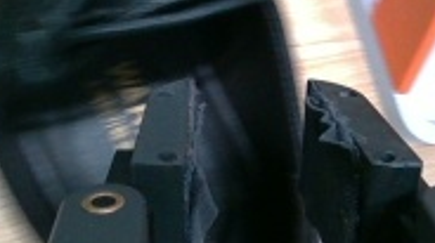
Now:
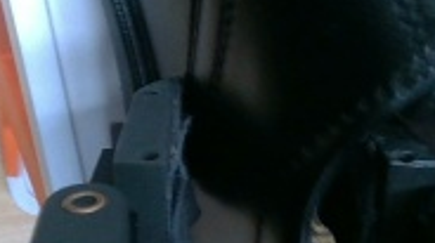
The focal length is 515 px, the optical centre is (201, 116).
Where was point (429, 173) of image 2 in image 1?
on the gripper
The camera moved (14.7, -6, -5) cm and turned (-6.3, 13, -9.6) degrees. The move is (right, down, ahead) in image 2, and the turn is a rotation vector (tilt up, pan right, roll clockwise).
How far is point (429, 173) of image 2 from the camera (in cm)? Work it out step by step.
In image 1: it moves with the camera, so can't triangulate
Depth by eye ≈ 8.1 cm
